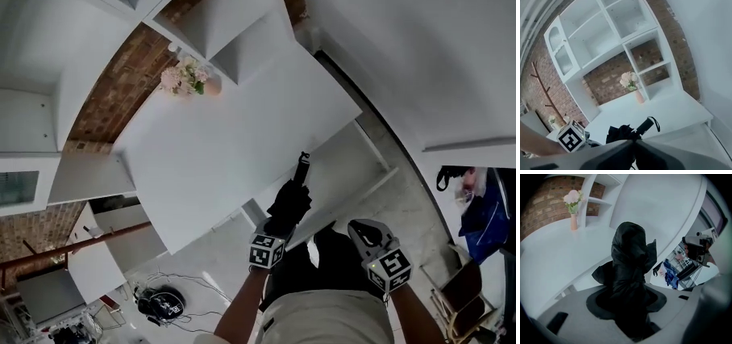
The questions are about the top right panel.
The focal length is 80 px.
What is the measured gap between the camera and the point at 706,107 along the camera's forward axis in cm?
71.2

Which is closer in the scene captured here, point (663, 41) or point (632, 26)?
point (663, 41)

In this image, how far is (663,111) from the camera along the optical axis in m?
0.468

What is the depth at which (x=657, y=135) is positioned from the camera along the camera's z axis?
327mm

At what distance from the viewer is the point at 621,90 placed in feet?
3.387

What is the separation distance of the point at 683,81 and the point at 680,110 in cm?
60.0

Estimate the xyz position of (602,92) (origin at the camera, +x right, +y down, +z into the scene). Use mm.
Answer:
(-304, 91, 1091)

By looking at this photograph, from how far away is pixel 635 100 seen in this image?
0.856 meters

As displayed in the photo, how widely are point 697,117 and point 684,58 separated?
0.733 meters

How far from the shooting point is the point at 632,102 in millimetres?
829

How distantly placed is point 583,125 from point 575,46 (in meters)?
1.274

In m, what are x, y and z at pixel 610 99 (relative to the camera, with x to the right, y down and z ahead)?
(-0.195, 0.180, 1.090)

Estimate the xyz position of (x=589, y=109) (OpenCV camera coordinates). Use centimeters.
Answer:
(-43.5, 27.6, 94.9)

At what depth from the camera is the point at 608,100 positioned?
110.1cm

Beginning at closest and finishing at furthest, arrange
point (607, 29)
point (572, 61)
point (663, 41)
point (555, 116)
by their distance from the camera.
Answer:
point (663, 41) < point (572, 61) < point (607, 29) < point (555, 116)

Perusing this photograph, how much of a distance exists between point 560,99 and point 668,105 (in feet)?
5.409

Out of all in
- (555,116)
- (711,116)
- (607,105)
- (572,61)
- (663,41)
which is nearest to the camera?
(711,116)

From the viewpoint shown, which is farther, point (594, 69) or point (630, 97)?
point (594, 69)

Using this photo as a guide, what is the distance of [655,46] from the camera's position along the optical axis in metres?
0.825

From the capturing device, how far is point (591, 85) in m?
1.100

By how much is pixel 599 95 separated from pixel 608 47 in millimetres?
601

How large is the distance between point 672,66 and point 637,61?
1.316 feet

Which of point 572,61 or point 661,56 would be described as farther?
point 661,56
